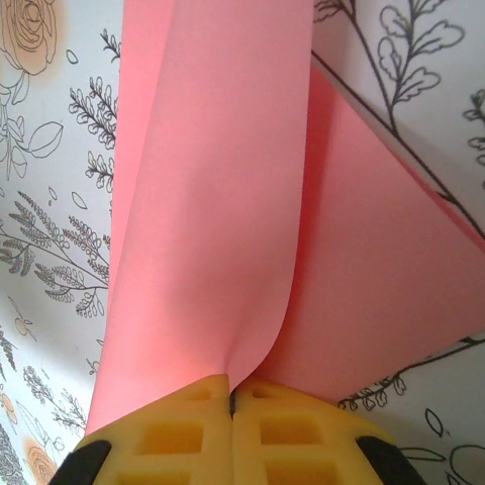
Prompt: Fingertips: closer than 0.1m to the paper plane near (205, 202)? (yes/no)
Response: yes

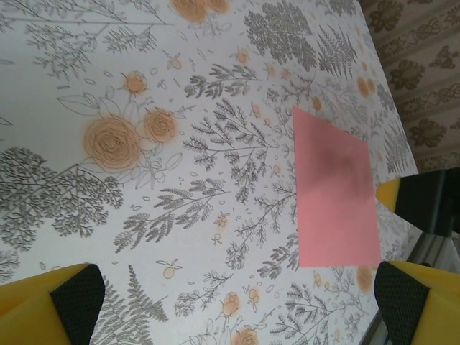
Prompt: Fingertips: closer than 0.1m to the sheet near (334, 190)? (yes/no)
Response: no

